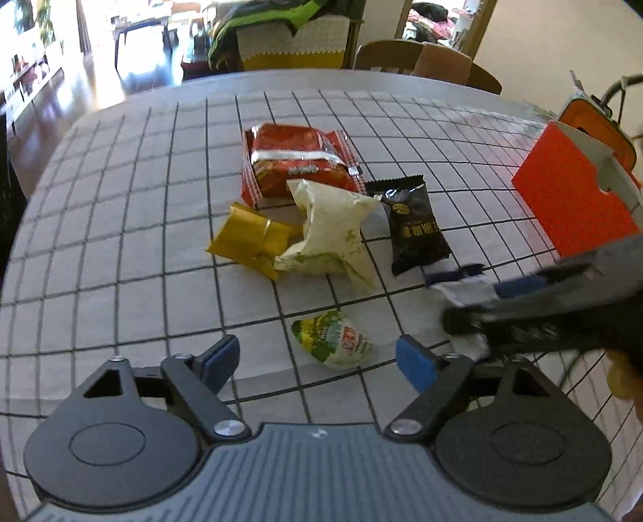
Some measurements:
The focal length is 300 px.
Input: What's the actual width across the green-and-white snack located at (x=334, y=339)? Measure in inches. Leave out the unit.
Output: 1.7
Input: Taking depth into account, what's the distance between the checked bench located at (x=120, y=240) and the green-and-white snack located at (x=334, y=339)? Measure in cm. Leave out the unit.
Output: 18.5
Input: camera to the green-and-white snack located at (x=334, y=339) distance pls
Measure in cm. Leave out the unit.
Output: 17.2
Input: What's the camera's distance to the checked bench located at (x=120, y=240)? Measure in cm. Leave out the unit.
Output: 20.6
